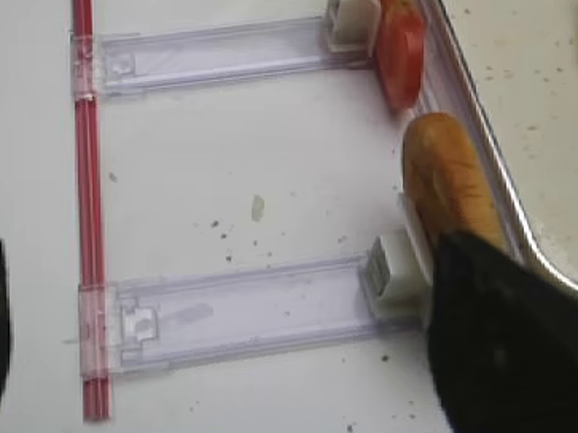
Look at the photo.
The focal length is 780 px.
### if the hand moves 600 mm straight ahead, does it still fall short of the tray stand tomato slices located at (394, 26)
no

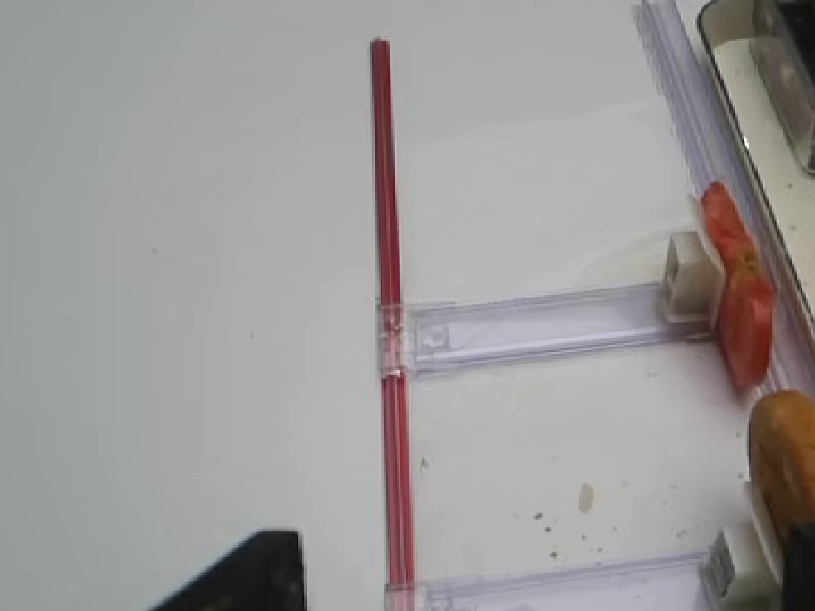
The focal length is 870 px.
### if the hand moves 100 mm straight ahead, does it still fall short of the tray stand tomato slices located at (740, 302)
yes

